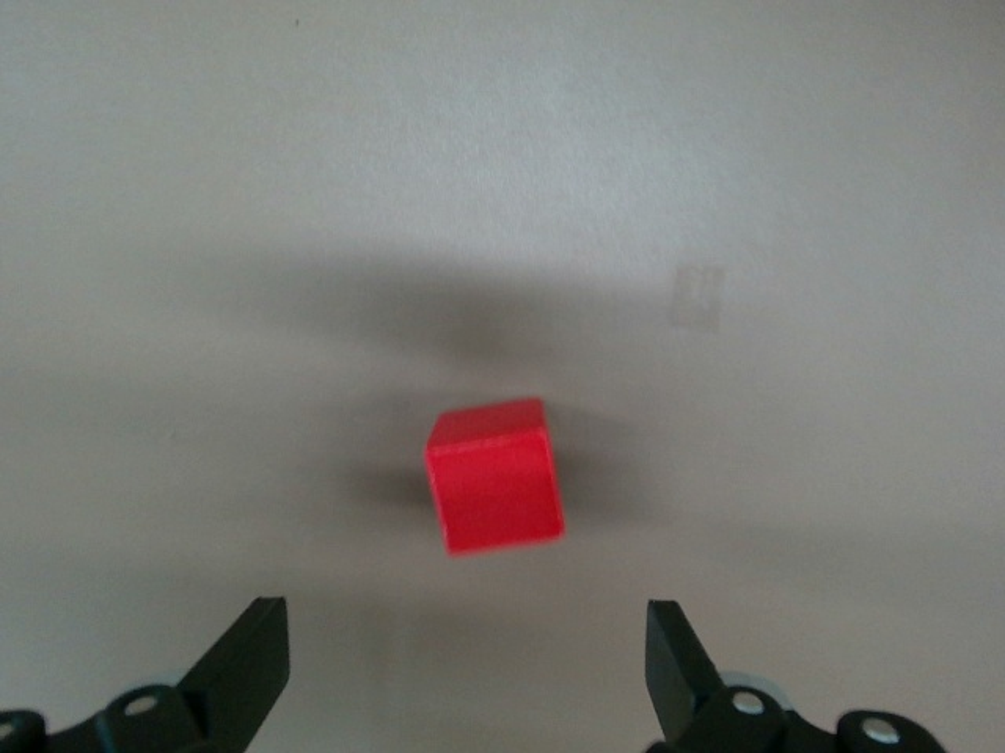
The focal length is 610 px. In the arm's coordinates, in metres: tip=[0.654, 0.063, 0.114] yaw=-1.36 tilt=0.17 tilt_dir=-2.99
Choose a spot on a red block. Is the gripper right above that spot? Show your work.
Red block: at (490, 463)
Spot straight below the gripper: (482, 500)
Gap right in the image ≈ 0.003 m
Gap up in the image ≈ 0.015 m
Image right, in the arm's axes = (cos(yaw), sin(yaw)) = (cos(-1.36), sin(-1.36)) = (0.209, -0.978)
Image up, in the arm's axes = (-sin(yaw), cos(yaw)) = (0.978, 0.209)
Move = gap right × image right + gap up × image up = 0.003 × (0.209, -0.978) + 0.015 × (0.978, 0.209) = (0.015, 0.000) m
New position = tip + move = (0.654, 0.063) + (0.015, 0.000) = (0.669, 0.063) m
Length of the move = √(0.015² + 0.000²) = 0.015 m
Lined up (within 0.02 m)? 0.015 < 0.02, so yes
